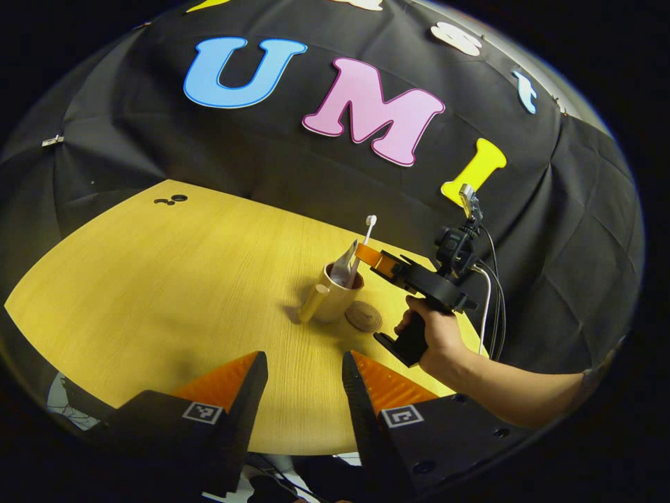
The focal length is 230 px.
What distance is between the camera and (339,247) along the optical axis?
0.669 m

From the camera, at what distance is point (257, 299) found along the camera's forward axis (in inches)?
14.79

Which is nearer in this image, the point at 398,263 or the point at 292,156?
the point at 398,263

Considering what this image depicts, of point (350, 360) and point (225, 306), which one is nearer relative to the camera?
point (350, 360)

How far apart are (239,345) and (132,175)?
67.9 cm

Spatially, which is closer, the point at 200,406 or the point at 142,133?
the point at 200,406

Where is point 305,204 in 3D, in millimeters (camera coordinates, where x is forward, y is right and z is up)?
(692, -92, 171)

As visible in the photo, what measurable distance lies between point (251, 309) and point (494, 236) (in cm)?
99.4

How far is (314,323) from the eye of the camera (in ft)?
1.265

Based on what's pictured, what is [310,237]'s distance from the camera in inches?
25.50

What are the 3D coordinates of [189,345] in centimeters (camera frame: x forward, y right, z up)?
(23.9, -20.1, -15.1)

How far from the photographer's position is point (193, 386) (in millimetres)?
78

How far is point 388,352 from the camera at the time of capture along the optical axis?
0.392 meters

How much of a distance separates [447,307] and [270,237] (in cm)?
45.8

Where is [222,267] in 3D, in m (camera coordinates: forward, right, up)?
(0.404, -0.222, -0.035)

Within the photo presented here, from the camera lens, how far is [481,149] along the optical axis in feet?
1.852

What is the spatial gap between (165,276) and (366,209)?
23.92 inches

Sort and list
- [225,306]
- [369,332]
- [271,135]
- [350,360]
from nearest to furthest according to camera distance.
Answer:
[350,360]
[225,306]
[369,332]
[271,135]

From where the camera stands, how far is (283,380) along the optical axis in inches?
10.36

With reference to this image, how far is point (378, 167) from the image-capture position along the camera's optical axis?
2.027 ft

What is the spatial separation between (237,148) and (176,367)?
61.9cm

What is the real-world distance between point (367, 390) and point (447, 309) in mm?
219

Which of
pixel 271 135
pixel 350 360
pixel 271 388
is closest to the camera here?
pixel 350 360
